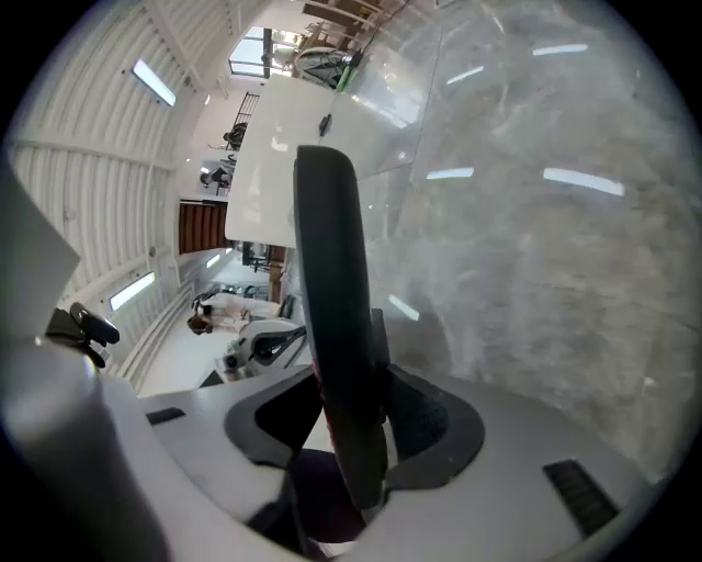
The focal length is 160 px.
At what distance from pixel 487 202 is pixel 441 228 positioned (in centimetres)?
4.8

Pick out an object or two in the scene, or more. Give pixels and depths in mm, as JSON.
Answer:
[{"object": "black plate", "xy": [329, 273], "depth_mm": 81}]

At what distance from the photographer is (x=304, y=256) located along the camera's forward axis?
0.262ft

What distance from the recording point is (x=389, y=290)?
0.20 m

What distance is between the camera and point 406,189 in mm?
189

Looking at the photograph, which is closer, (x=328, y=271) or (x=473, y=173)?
(x=328, y=271)

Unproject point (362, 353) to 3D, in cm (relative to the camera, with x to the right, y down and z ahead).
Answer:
(0.5, 3.6, 8.3)

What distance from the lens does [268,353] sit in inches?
9.56

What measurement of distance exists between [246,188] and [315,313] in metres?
1.40

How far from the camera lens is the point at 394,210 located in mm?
206

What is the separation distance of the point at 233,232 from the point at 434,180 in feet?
4.63

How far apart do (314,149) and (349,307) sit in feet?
0.30

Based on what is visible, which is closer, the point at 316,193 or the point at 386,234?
the point at 316,193

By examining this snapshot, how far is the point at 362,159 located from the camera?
0.31 meters

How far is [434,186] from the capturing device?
5.92 inches

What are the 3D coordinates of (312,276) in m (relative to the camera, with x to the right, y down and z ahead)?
(-0.020, -0.004, 0.080)

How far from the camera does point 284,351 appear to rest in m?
0.24

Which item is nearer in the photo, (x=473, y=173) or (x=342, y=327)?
(x=342, y=327)
